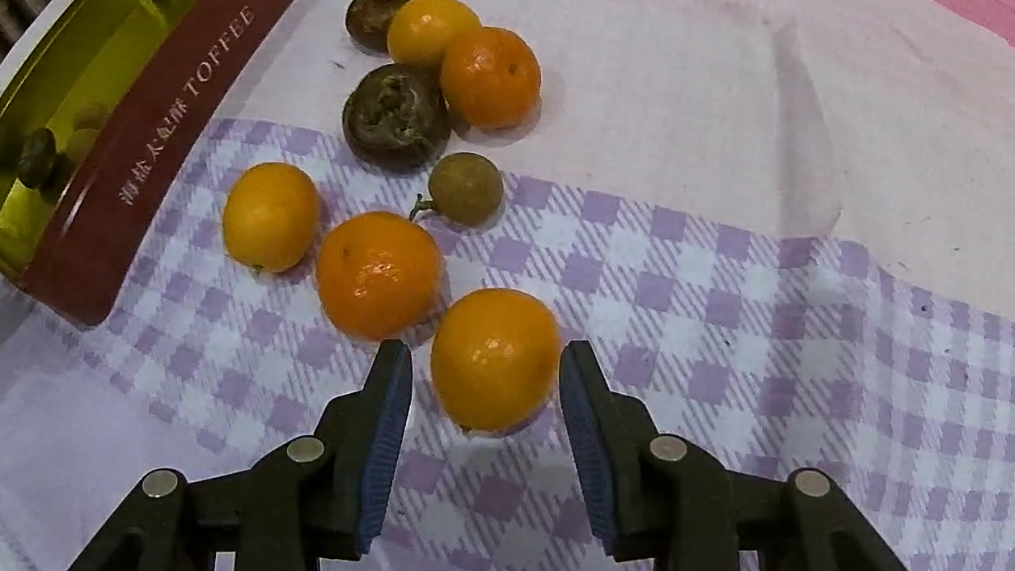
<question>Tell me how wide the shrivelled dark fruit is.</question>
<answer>My estimate is 0.039 metres.</answer>
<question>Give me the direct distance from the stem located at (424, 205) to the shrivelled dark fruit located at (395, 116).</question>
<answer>roughly 0.035 metres</answer>
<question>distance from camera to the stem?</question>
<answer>Close to 0.172 metres.</answer>
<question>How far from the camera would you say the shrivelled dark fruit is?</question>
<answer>The camera is 0.176 metres from the shrivelled dark fruit.</answer>
